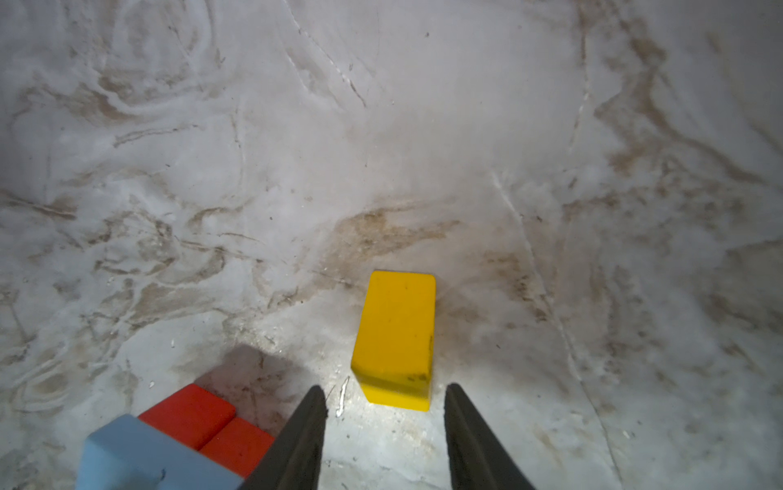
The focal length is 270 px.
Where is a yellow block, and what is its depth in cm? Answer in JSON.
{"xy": [392, 351], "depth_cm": 10.1}
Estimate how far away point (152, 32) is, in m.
0.14
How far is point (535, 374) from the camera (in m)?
0.12
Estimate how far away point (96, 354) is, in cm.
15.8
